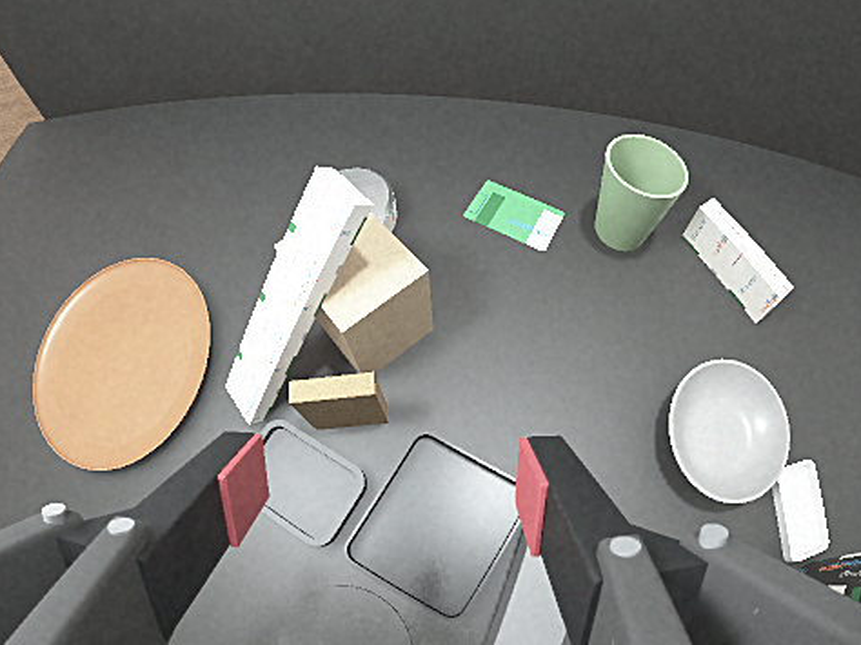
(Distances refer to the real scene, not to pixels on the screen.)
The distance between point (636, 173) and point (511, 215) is 12.9 cm.
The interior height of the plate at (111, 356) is 1.2 cm.
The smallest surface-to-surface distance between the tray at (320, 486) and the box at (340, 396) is 0.8 cm.
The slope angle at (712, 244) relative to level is 90 deg.
